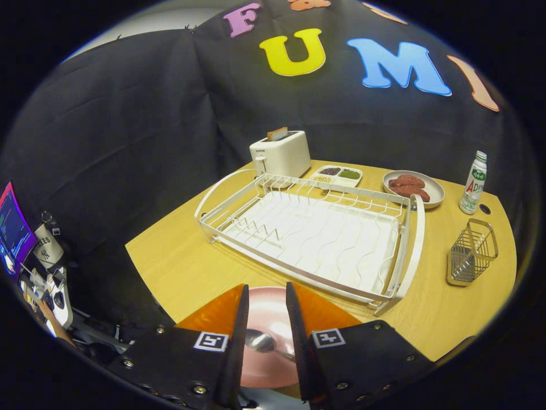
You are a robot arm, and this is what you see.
**Question:** how far past point (345,327) is the black cloth wall at (125,142), depth-wise
A rough figure will do. Answer 'absent' if you can't see it.
**Answer:** ~55 cm

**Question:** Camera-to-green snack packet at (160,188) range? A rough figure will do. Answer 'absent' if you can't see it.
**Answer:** absent

**Question:** Please report the distance between the lens and point (187,226). A rough figure will do.
**Answer:** ~49 cm

